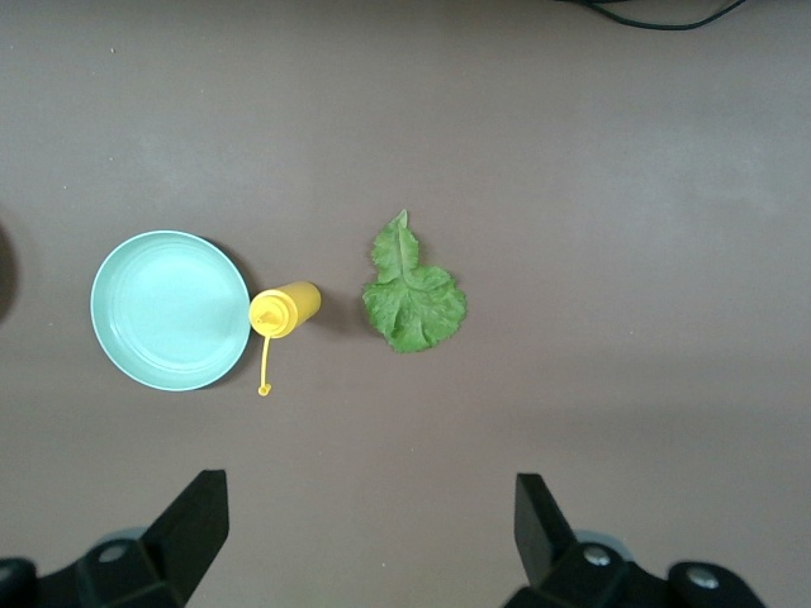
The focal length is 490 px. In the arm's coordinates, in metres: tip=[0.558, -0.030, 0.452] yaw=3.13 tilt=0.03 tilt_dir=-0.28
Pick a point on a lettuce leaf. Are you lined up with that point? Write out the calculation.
Lettuce leaf: pixel (413, 298)
Spot straight below the gripper: (406, 315)
Gap right in the image ~ 0.009 m
Gap up in the image ~ 0.021 m
Image right, in the arm's axes = (cos(yaw), sin(yaw)) = (cos(3.13), sin(3.13)) = (-1.000, 0.012)
Image up, in the arm's axes = (-sin(yaw), cos(yaw)) = (-0.012, -1.000)
Move = gap right * image right + gap up * image up = 0.009 * (-1.000, 0.012) + 0.021 * (-0.012, -1.000) = (-0.009, -0.021) m
Goal = tip + move = (0.558, -0.030) + (-0.009, -0.021) = (0.549, -0.051) m
Distance to move = sqrt((-0.009)**2 + (-0.021)**2) = 0.023 m
Lined up (within 0.02 m)? 0.023 >= 0.02, so no
